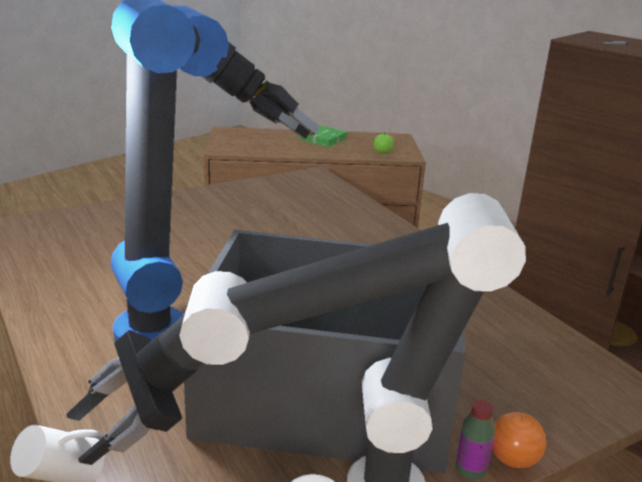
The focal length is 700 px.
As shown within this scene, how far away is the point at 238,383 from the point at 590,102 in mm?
1336

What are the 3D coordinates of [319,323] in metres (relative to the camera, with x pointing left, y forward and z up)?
(0.003, 1.309, -0.155)

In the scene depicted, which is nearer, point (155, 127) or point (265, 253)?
point (155, 127)

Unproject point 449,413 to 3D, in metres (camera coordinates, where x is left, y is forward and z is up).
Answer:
(-0.185, 0.999, -0.246)

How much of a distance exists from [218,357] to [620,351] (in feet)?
5.242

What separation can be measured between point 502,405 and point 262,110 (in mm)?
683

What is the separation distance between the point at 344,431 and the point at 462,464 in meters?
0.183

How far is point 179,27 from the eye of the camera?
1.058 m

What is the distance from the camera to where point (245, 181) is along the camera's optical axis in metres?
2.057

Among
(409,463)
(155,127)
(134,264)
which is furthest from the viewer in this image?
(134,264)

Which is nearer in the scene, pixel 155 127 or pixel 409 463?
pixel 409 463

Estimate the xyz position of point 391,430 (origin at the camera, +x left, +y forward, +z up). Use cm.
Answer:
(-9.0, 88.9, -24.0)

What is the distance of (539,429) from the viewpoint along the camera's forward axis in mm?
1042

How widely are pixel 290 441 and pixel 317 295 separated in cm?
32.9

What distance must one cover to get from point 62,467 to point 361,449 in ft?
1.376

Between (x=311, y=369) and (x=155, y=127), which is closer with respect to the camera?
(x=311, y=369)

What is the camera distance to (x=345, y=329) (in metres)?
1.307

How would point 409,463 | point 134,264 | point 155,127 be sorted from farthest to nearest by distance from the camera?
point 134,264, point 155,127, point 409,463

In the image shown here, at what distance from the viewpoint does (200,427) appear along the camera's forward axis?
1.078 meters

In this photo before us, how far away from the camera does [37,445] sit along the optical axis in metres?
0.912

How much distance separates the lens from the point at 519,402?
3.957 feet

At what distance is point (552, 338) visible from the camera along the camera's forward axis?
4.551 feet

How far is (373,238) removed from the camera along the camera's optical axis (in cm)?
175.6
